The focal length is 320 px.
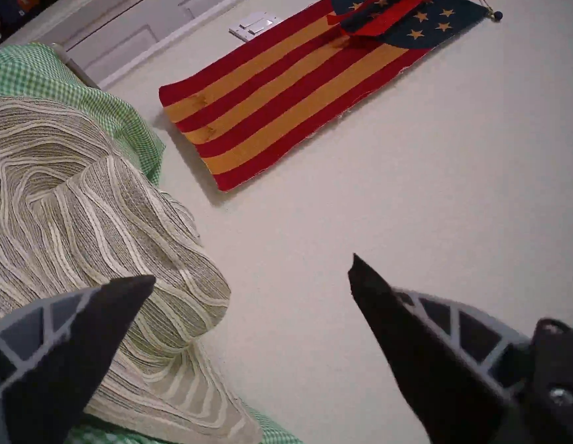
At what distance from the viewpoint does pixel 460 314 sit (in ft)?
0.269

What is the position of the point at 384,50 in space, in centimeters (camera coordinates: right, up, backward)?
(21.0, 35.3, -64.0)

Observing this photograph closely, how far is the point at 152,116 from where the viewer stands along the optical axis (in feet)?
2.327

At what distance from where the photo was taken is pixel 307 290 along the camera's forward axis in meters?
0.466

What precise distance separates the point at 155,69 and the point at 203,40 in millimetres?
154

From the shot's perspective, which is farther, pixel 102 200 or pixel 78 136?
pixel 78 136

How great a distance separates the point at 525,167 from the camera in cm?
47.9

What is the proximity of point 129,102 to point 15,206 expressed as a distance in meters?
0.665

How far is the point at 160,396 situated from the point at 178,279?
9.0cm

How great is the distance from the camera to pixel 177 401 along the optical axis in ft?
0.772

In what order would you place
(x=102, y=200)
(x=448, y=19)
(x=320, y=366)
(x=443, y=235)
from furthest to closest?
(x=448, y=19) → (x=443, y=235) → (x=320, y=366) → (x=102, y=200)

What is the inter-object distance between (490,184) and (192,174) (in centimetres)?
50.5

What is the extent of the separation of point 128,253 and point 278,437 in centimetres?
22.0

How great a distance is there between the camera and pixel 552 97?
52.1cm

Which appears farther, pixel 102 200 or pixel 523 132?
pixel 523 132

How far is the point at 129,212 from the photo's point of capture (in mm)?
242

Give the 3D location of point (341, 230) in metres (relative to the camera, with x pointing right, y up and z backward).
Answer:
(0.085, -0.013, -0.496)

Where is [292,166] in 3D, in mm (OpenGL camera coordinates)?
(13, 97, -564)

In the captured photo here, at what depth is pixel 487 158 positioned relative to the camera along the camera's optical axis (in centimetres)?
49.9

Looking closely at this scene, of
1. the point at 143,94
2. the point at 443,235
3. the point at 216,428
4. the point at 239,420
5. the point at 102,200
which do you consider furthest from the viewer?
the point at 143,94

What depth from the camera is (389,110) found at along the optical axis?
577 mm

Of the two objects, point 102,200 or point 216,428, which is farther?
point 102,200

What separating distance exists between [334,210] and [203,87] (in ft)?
1.413
